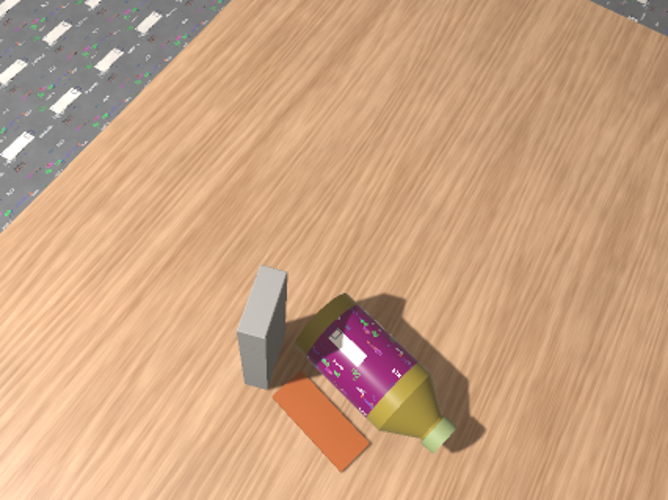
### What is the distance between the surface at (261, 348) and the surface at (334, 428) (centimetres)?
Approx. 12.7 cm

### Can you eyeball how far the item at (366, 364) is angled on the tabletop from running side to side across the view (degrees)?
Approx. 45°

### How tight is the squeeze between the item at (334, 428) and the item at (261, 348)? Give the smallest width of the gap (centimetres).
Approx. 0.7 cm

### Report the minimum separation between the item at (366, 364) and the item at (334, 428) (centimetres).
Approx. 1.5 cm

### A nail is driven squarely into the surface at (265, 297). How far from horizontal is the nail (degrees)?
Approx. 90°

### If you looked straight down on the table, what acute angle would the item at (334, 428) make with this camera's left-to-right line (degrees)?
Approx. 46°

